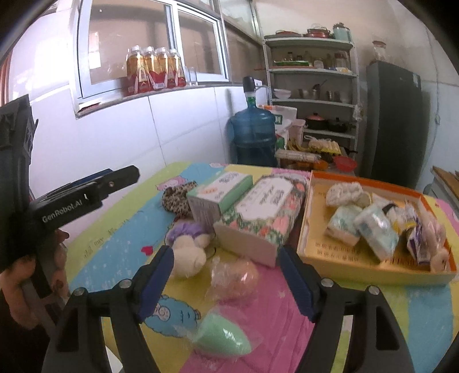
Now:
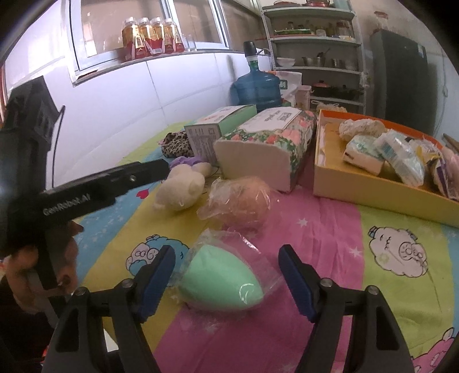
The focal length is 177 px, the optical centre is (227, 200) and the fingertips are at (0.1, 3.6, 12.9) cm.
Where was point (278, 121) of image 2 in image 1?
[271, 205]
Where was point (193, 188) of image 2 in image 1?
[197, 265]
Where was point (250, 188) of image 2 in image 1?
[243, 275]
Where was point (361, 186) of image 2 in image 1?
[333, 268]
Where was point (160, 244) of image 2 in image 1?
[169, 302]
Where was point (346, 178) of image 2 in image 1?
[321, 263]
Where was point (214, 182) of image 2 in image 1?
[214, 260]
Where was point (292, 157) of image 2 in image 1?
[279, 246]
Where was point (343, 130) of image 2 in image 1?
[329, 200]
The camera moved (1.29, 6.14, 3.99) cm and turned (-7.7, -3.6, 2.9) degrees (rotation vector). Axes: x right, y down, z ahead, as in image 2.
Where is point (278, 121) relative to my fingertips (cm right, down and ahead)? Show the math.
In image 1: (271, 205)
Lens distortion: too large to triangulate
Depth ≈ 17.6 cm
Right of the camera ≈ 5.7 cm
Down from the camera ≈ -8.8 cm
Offset = (right, down, depth) - fingertips = (5.7, -8.8, 17.6) - (0.1, 3.6, 12.9) = (5.6, -12.4, 4.7) cm
Between the fingers? no
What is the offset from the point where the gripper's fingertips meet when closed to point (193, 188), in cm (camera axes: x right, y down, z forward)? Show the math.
In image 1: (197, 265)
Lens distortion: too large to triangulate
Depth ≈ 16.4 cm
Right of the camera = (x - centre x) · depth / focal length = (193 - 227) · 16.4 / 177 = -3.2 cm
Down from the camera = (y - centre y) · depth / focal length = (188 - 200) · 16.4 / 177 = -1.1 cm
Offset = (right, down, depth) - fingertips = (-3.2, -1.1, 16.4) - (0.1, 3.6, 12.9) = (-3.3, -4.7, 3.5) cm
Between the fingers? no
